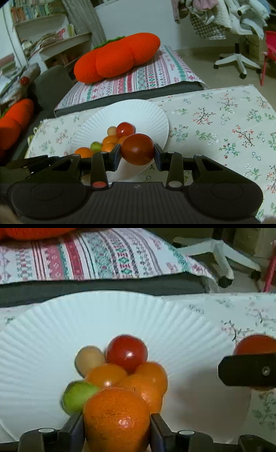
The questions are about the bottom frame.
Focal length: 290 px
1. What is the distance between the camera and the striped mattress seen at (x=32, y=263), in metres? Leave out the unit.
0.337
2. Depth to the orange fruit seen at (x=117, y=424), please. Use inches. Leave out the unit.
5.3
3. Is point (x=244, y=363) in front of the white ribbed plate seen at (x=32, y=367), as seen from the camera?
yes
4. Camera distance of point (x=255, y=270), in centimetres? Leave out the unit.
145.3
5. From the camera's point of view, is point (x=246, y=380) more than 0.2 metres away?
no
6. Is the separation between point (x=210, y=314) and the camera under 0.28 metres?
no
